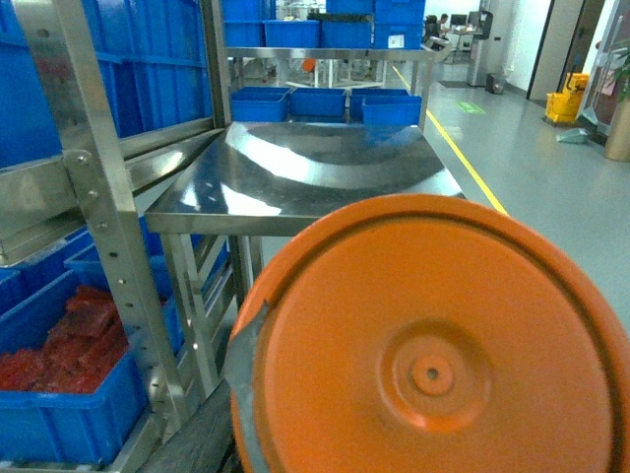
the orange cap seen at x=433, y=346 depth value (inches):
4
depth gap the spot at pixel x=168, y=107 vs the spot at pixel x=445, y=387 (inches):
33
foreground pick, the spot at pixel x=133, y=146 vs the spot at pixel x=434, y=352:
spot at pixel x=434, y=352
